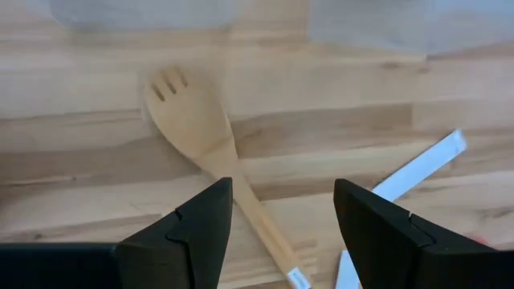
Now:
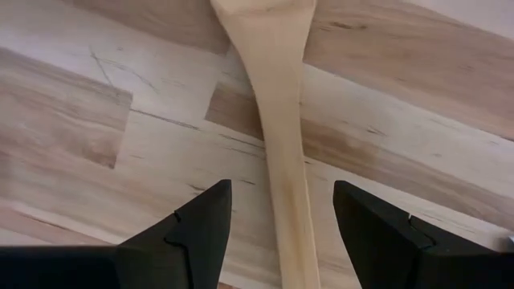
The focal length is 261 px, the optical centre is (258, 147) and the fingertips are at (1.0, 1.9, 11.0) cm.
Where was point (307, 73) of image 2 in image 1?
[243, 163]
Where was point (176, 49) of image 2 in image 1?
[174, 182]
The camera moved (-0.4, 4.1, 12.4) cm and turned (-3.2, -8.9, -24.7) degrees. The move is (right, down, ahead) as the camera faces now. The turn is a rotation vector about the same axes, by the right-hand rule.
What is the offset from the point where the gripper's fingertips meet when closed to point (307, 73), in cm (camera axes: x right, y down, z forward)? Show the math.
Same point in image 1: (243, 163)
Lens distortion: small
Corrected for the turn = (243, 163) rotated by (3.2, 8.9, 24.7) degrees = (280, 150)
Disparity in y = 150 − 73 = 77 px
Pixels from centre = 150 − 147 = 3 px
Depth = (focal length × move down − pixels from centre × move ahead) ÷ disparity = (261 × 4.1 − 3 × 12.4) ÷ 77 = (1070.1 − 37.2) ÷ 77 = 1032.9 ÷ 77 = 13.4 cm
Right of the camera = (x − centre x) × depth ÷ focal length = (307 − 258) × 13.4 ÷ 261 = 2.5 cm
Down from the camera = (y − centre y) × depth ÷ focal length = (73 − 147) × 13.4 ÷ 261 = -3.8 cm
From the fingertips = (right, down, depth) − fingertips = (2.5, -3.8, 13.4) − (1.0, 1.9, 11.0) = (1.5, -5.7, 2.4) cm
Between the fingers? no
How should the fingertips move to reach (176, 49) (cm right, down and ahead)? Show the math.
Same point in image 1: (174, 182)
Lens distortion: small
Corrected for the turn = (174, 182) rotated by (3.2, 8.9, 24.7) degrees = (212, 138)
Disparity in y = 138 − 49 = 89 px
Pixels from centre = 138 − 147 = -9 px
Depth = (focal length × move down − pixels from centre × move ahead) ÷ disparity = (261 × 4.1 − (-9) × 12.4) ÷ 89 = (1070.1 − (-111.6)) ÷ 89 = 1181.7 ÷ 89 = 13.3 cm
Right of the camera = (x − centre x) × depth ÷ focal length = (176 − 258) × 13.3 ÷ 261 = -4.2 cm
Down from the camera = (y − centre y) × depth ÷ focal length = (49 − 147) × 13.3 ÷ 261 = -5.0 cm
From the fingertips = (right, down, depth) − fingertips = (-4.2, -5.0, 13.3) − (1.0, 1.9, 11.0) = (-5.2, -6.9, 2.3) cm
Between the fingers? no
